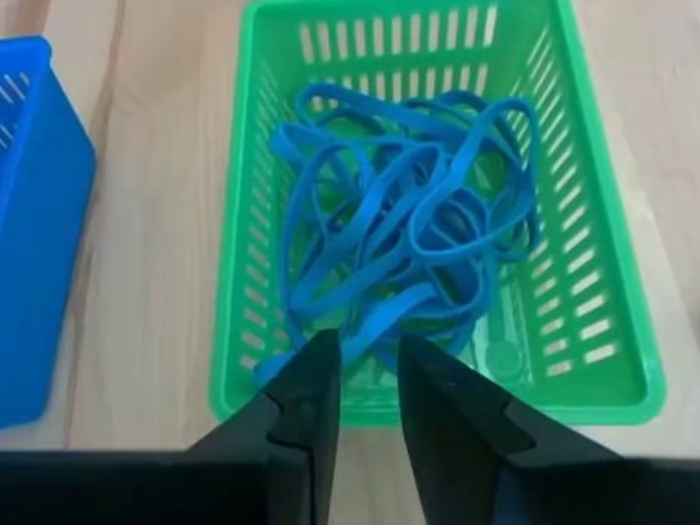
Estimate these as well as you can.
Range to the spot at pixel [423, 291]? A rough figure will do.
0.16m or so.

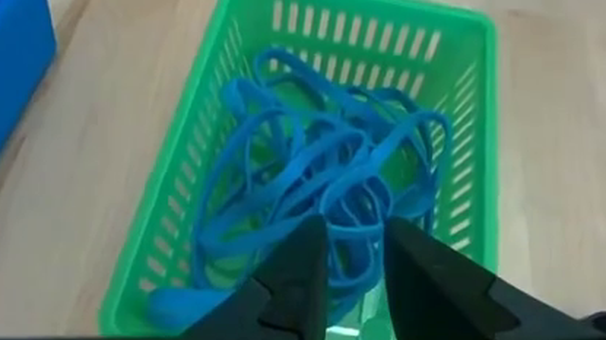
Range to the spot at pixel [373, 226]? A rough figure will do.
0.17m or so.

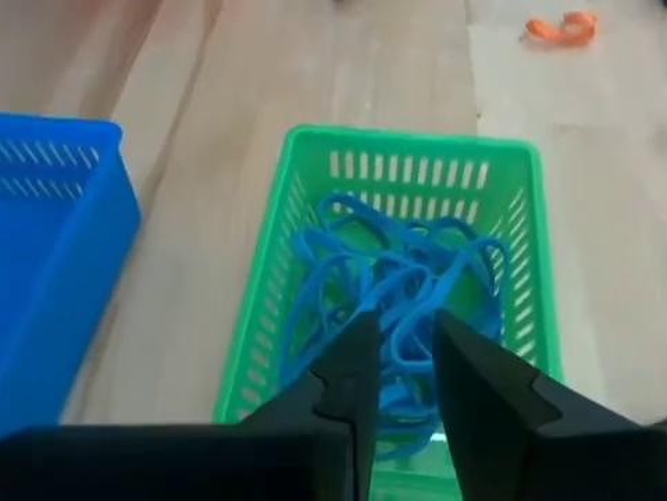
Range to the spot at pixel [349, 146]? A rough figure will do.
0.21m or so.

